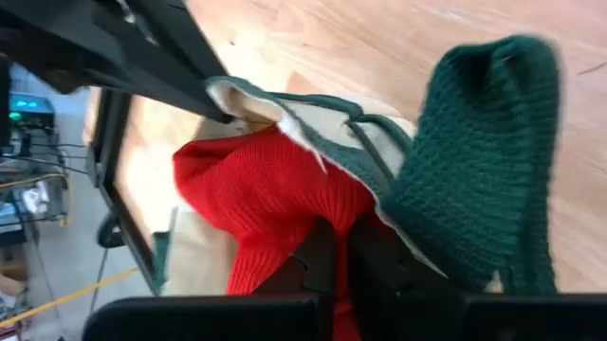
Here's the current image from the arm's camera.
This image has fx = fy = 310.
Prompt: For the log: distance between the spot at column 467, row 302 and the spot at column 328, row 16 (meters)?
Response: 0.231 m.

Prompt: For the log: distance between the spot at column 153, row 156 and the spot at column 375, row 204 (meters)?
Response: 0.363 m.

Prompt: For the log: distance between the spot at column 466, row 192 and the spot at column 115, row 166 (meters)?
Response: 0.492 m.

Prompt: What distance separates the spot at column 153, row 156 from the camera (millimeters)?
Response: 386 mm.

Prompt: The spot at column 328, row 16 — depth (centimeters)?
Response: 22.6 cm.

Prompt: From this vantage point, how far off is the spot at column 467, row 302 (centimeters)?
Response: 3.5 cm.

